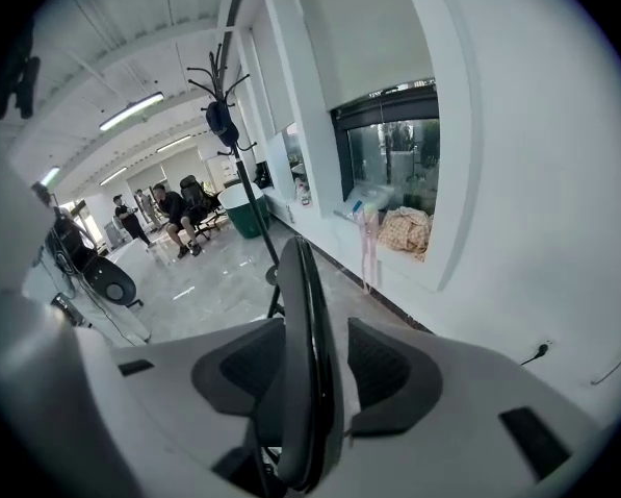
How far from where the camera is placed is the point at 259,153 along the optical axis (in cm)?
275.1

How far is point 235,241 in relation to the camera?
2.264 m

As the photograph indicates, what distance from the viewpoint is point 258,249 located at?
6.230 feet

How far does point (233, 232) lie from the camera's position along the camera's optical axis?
8.480 ft

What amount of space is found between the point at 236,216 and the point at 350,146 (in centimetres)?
164.1

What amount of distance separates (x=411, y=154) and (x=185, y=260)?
9.788 feet

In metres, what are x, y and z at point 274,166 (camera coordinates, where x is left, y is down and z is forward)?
(0.428, -0.969, 1.684)

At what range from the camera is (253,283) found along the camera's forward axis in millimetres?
1399

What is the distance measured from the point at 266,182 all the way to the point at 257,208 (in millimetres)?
2228

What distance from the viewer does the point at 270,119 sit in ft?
4.652

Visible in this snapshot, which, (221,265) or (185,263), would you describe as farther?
(185,263)

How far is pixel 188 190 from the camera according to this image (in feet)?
7.972

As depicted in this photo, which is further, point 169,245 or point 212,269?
point 169,245

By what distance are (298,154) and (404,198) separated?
5.175 ft

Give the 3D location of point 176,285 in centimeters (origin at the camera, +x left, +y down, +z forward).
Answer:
(168.9, 47.8, 161.0)

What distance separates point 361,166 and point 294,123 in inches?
28.26

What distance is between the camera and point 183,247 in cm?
231.3

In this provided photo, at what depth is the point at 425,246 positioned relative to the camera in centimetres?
58.1

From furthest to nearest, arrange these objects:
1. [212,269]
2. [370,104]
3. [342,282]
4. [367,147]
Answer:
[212,269]
[342,282]
[367,147]
[370,104]

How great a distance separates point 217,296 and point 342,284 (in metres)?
1.155

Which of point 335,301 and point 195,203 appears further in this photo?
point 195,203

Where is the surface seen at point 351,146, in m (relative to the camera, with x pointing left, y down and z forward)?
(-0.309, -0.778, 1.043)

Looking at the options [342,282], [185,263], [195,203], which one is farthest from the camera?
[195,203]
